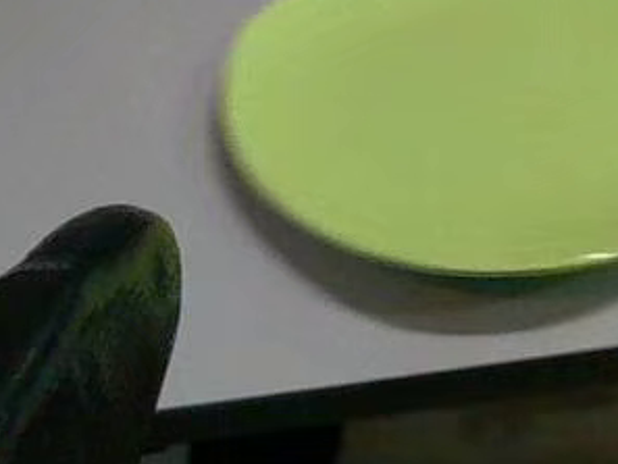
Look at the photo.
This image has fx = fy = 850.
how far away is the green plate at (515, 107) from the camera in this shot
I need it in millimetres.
291 millimetres
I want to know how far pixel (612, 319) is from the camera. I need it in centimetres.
21.9 centimetres
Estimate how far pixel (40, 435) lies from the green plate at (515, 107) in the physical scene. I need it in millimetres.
250 millimetres
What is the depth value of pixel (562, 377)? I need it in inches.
8.7 inches
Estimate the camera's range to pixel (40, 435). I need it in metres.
0.067 metres
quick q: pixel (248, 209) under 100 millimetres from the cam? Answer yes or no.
no
